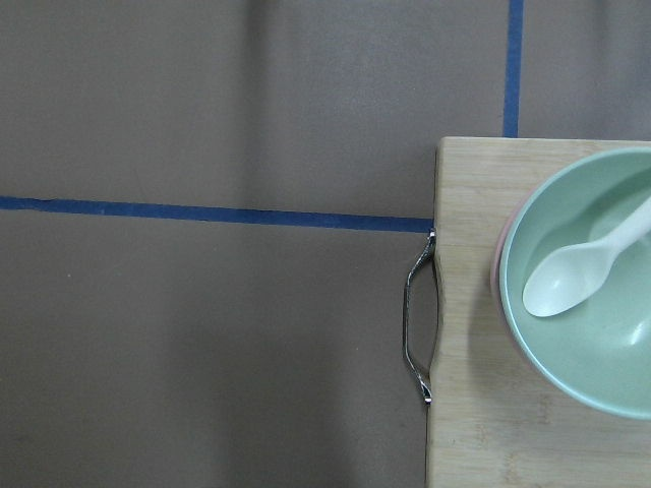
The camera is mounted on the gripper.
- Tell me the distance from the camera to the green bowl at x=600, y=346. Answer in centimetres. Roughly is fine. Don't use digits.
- twenty-eight centimetres
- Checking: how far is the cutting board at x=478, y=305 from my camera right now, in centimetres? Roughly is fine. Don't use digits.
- thirty-one centimetres
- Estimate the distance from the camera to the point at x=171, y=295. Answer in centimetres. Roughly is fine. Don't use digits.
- thirty-four centimetres
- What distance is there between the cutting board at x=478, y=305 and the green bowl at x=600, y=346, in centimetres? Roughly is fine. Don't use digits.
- seven centimetres
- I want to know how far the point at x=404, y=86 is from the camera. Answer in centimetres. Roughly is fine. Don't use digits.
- thirty-four centimetres
